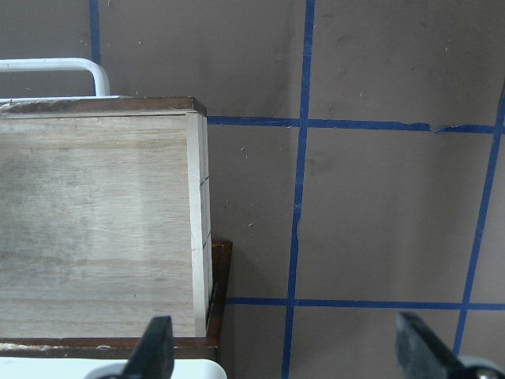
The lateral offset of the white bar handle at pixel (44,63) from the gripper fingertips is 17.9 cm left.
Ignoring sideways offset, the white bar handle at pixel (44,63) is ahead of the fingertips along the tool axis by 14.2 cm.
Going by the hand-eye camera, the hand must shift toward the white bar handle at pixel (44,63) up.
